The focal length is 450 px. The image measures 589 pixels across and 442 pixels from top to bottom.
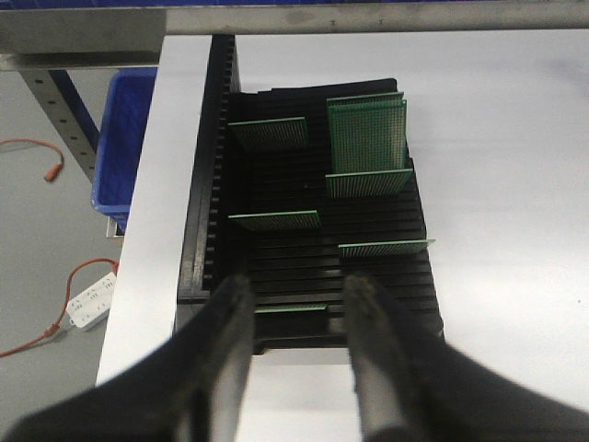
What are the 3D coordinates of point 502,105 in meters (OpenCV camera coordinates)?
(0.219, -0.100, 0.479)

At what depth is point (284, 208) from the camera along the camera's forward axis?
38.0cm

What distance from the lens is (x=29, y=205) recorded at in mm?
1257

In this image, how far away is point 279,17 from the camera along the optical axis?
20.69 inches

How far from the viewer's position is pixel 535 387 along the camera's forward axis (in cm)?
33.1

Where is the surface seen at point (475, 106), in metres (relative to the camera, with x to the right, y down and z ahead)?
(0.190, -0.099, 0.479)

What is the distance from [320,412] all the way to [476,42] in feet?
1.444

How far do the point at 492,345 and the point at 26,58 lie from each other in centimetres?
61.4

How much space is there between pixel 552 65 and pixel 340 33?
241mm

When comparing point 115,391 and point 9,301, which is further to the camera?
point 9,301

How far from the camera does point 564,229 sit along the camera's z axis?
400 millimetres

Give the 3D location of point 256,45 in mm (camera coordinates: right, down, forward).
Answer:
(-46, -182, 532)

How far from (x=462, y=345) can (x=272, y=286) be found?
151 mm

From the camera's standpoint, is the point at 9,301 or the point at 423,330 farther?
the point at 9,301

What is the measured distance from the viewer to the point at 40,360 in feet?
3.460

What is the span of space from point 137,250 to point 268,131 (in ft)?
0.497

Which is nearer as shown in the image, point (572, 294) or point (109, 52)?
point (572, 294)

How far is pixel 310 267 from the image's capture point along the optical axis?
350mm

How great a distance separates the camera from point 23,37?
1.765ft

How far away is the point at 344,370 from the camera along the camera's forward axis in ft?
1.106

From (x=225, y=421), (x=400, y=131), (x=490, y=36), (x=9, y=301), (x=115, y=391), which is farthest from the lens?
(x=9, y=301)

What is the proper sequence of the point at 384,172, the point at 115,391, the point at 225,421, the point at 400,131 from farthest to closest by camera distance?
the point at 400,131
the point at 384,172
the point at 225,421
the point at 115,391

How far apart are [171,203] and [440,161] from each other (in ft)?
0.849
